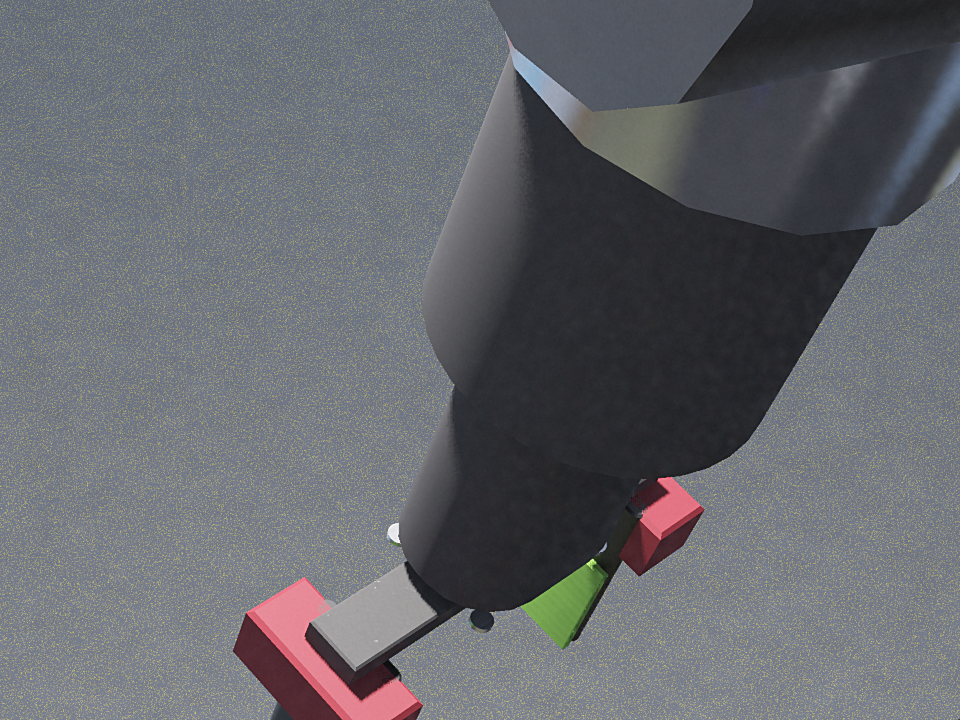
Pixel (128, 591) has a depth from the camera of 7.5 feet.
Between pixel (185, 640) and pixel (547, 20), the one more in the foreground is pixel (547, 20).
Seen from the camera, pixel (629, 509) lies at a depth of 1.4 feet.
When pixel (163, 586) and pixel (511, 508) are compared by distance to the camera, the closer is pixel (511, 508).
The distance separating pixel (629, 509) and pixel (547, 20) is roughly 0.6 feet.
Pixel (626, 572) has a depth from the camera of 7.6 feet.
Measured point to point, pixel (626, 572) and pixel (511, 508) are 6.5 feet apart.
